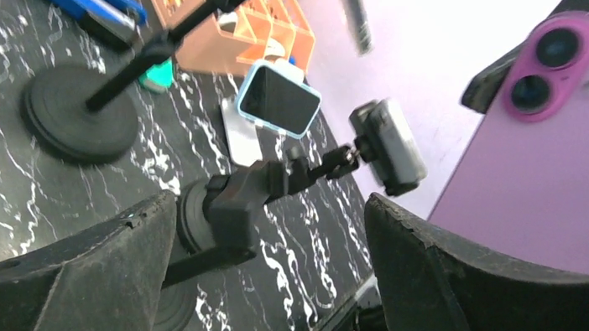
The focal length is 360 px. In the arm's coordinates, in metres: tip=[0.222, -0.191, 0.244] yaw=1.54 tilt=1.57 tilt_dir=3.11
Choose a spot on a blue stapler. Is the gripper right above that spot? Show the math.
Blue stapler: pixel (109, 14)
Where the gripper would land: (37, 312)
Error right in the picture ≈ -0.058 m, after correcting for the viewing angle (in raw pixels, the point is right of the landing spot)
Error up in the picture ≈ 0.320 m
Picture right, in the arm's axes = (cos(yaw), sin(yaw)) = (cos(1.54), sin(1.54)) = (0.031, 1.000)
Picture up, in the arm's axes = (-sin(yaw), cos(yaw)) = (-1.000, 0.031)
Move = error right × picture right + error up × picture up = -0.058 × (0.031, 1.000) + 0.320 × (-1.000, 0.031) = (-0.322, -0.048) m
Target = tip + move = (0.222, -0.191) + (-0.322, -0.048) = (-0.100, -0.239) m
Length of the move = √((-0.322)² + (-0.048)²) = 0.326 m
Lined up (within 0.02 m)? 0.326 ≥ 0.02, so no
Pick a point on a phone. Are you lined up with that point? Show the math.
Phone: pixel (277, 100)
Where the gripper would land: (37, 312)
Error right in the picture ≈ 0.165 m
Error up in the picture ≈ 0.301 m
Picture right, in the arm's axes = (cos(yaw), sin(yaw)) = (cos(1.54), sin(1.54)) = (0.031, 1.000)
Picture up, in the arm's axes = (-sin(yaw), cos(yaw)) = (-1.000, 0.031)
Move = error right × picture right + error up × picture up = 0.165 × (0.031, 1.000) + 0.301 × (-1.000, 0.031) = (-0.296, 0.174) m
Target = tip + move = (0.222, -0.191) + (-0.296, 0.174) = (-0.074, -0.017) m
Length of the move = √((-0.296)² + 0.174²) = 0.343 m
Lined up (within 0.02 m)? 0.343 ≥ 0.02, so no
